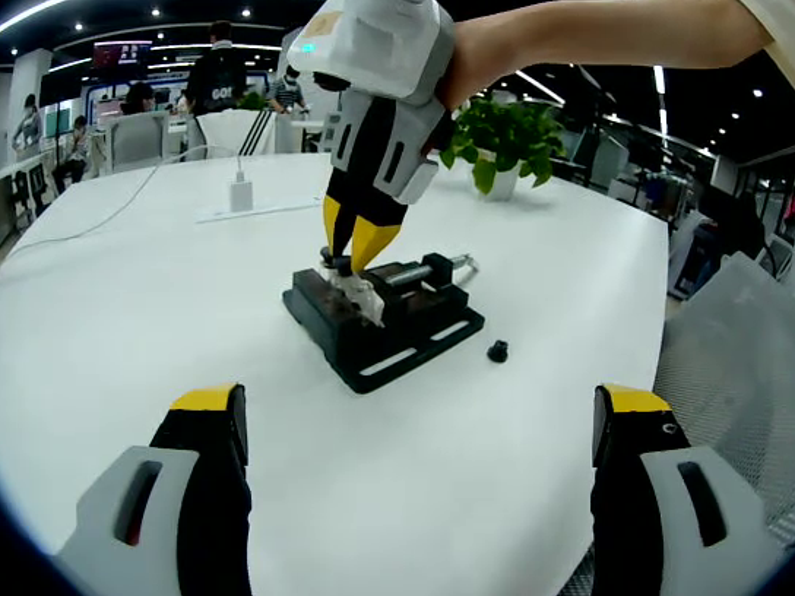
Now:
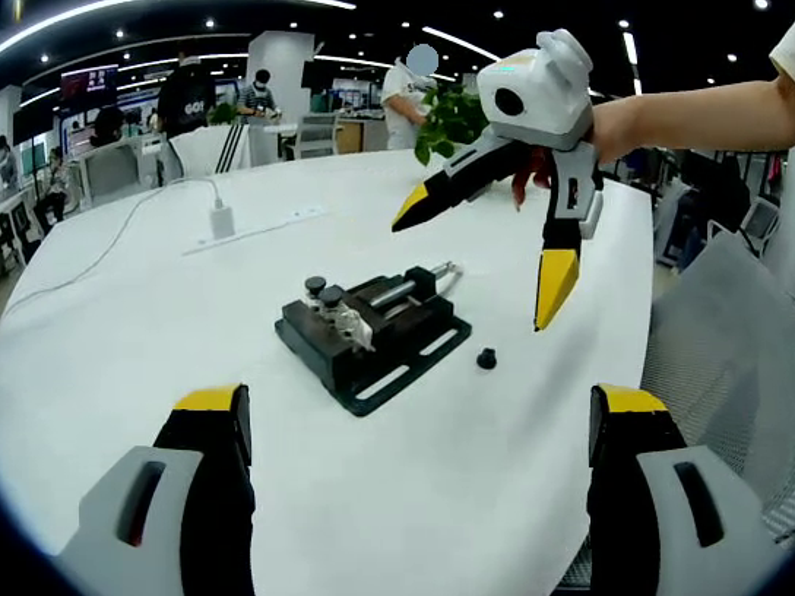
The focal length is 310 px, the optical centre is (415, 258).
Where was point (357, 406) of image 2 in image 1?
[359, 383]
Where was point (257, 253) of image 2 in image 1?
[274, 229]
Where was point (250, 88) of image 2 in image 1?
[281, 81]
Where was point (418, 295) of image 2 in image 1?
[433, 282]
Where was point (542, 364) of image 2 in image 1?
[554, 363]
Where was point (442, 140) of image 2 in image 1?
[467, 145]
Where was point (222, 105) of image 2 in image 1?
[251, 95]
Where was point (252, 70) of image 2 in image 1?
[283, 64]
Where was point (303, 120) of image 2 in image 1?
[329, 118]
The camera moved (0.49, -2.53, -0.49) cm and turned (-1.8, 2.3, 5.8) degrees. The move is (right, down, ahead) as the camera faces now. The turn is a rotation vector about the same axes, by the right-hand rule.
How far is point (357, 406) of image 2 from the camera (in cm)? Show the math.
In image 1: (359, 383)
Lens distortion: too large to triangulate
Depth by eye ≈ 20.7 cm
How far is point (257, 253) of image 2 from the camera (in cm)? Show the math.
In image 1: (274, 229)
Lens distortion: too large to triangulate
Depth by eye ≈ 41.4 cm
